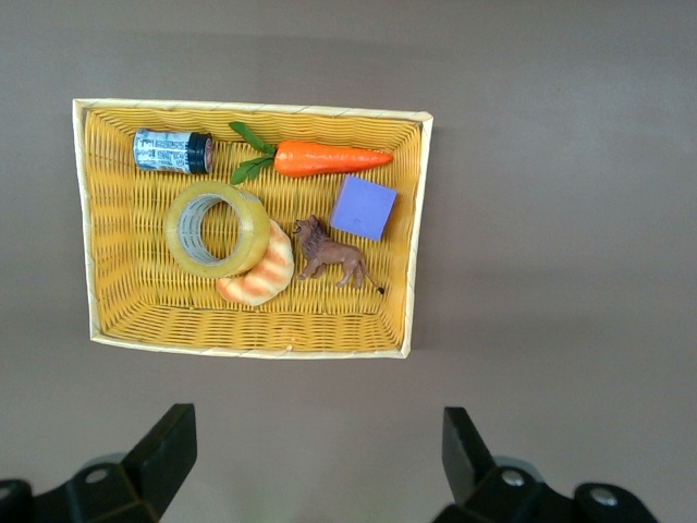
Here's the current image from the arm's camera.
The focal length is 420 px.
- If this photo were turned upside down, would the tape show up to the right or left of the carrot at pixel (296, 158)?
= right
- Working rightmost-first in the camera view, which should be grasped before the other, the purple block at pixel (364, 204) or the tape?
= the purple block
